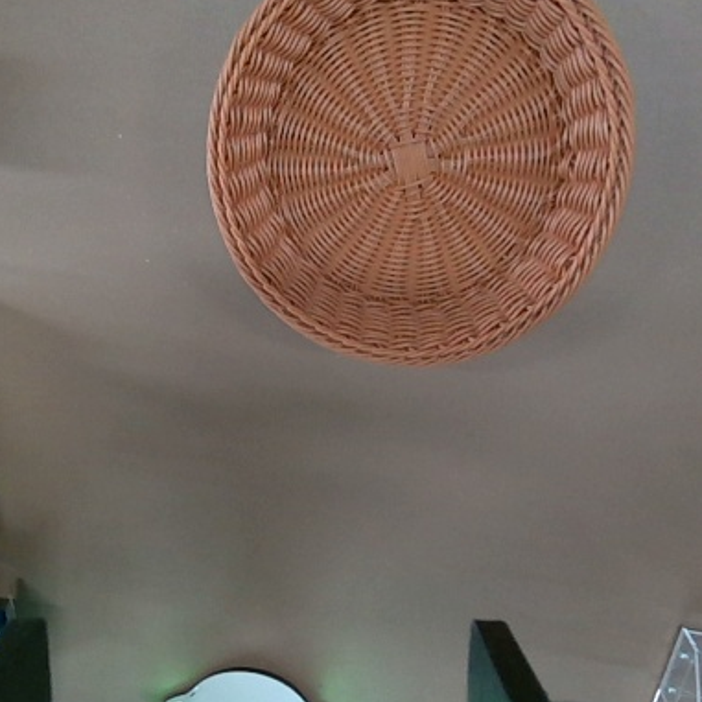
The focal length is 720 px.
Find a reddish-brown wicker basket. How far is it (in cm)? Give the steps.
Position in the image: (421, 142)
Edge pixels: (209, 157), (631, 157)
Size in pixels = 631 - 209 = 422 px
True size ≈ 28.8 cm
Depth = focal length · true size / size in pixels = 720 · 28.8 / 422 = 49.1 cm
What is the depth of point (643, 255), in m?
0.548
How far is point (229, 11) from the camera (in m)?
0.522
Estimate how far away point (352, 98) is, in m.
0.523
